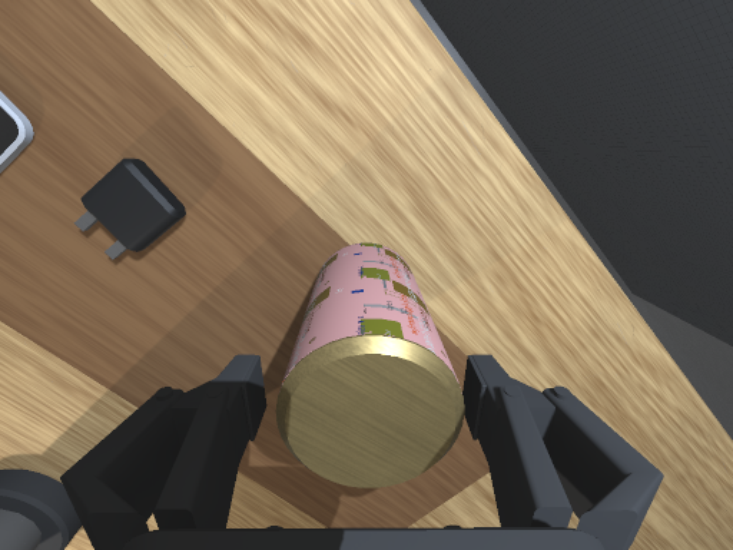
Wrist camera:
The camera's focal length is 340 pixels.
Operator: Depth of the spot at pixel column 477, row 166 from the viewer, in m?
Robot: 0.203 metres or so.
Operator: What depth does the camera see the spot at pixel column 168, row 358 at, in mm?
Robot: Depth: 246 millimetres.
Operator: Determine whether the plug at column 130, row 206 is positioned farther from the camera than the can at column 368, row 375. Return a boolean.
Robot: true
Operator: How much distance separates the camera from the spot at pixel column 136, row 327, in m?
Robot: Roughly 0.236 metres from the viewpoint.
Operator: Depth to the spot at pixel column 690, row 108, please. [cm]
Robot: About 48.7 centimetres.
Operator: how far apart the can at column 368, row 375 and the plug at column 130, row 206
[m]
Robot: Best guess: 0.173 metres.
